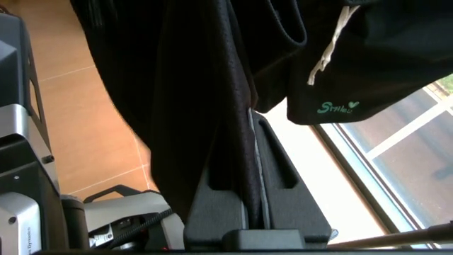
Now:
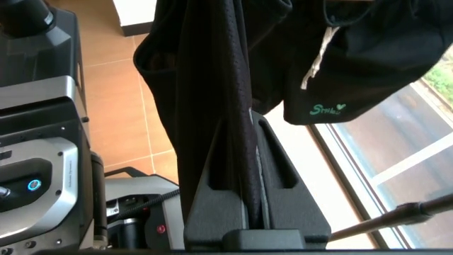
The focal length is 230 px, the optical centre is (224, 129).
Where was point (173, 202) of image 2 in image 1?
[173, 220]
